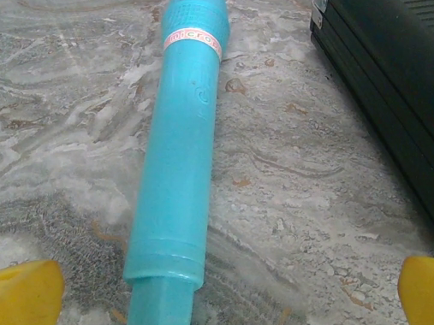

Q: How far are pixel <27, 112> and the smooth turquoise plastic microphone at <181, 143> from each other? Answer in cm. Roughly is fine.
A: 13 centimeters
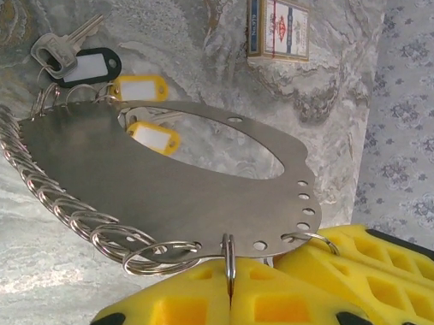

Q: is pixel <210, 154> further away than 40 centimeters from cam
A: no
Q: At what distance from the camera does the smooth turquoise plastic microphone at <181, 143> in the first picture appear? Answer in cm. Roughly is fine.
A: 16 centimeters
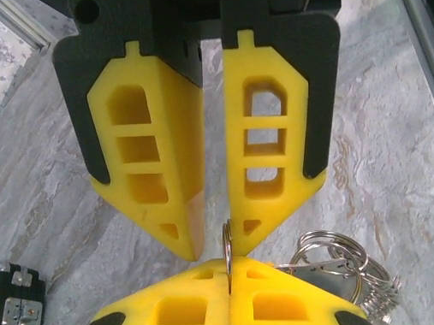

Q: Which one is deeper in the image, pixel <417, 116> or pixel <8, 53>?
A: pixel <8, 53>
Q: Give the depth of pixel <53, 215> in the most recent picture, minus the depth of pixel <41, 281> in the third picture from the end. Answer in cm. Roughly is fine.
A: 35 centimeters
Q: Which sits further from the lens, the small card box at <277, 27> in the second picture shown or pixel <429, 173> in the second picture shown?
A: pixel <429, 173> in the second picture shown
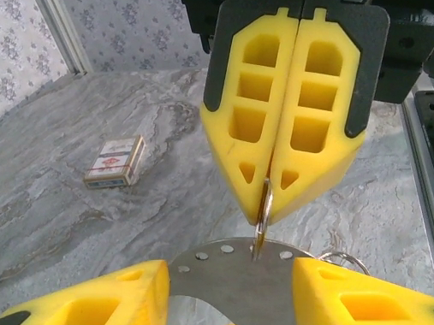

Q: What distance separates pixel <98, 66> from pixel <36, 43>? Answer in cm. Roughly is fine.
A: 15 centimeters
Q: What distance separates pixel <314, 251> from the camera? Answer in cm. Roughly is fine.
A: 31 centimeters
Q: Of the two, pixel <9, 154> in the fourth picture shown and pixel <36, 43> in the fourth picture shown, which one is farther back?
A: pixel <36, 43> in the fourth picture shown
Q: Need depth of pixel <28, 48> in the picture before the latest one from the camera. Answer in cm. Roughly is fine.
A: 79 centimeters
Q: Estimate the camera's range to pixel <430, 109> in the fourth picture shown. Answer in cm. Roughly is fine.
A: 42 centimeters
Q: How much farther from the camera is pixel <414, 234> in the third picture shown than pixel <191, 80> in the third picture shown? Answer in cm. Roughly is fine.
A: 12 centimeters
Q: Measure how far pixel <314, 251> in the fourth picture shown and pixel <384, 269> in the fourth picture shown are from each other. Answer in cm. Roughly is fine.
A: 6 centimeters
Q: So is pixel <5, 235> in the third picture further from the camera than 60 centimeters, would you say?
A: no
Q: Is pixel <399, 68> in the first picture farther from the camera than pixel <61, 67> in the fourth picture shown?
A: no
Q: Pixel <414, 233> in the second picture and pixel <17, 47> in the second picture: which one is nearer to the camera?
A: pixel <17, 47> in the second picture
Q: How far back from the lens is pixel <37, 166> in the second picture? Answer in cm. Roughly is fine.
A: 15 centimeters
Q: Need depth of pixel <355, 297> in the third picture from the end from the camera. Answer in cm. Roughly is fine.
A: 9 centimeters
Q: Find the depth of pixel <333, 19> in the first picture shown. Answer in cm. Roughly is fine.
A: 19 centimeters
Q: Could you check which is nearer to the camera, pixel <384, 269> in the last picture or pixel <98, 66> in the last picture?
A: pixel <384, 269> in the last picture
